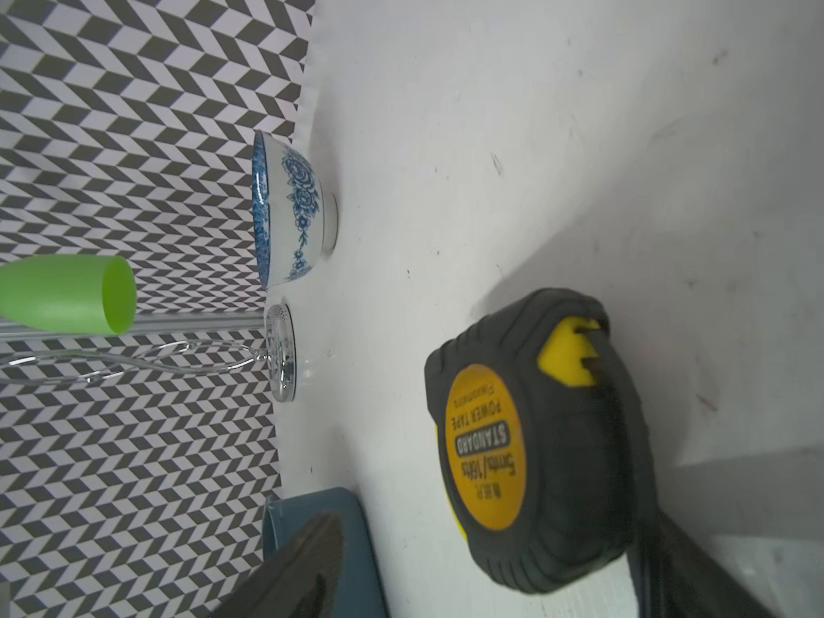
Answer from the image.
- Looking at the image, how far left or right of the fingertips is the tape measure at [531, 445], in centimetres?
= right by 1.1
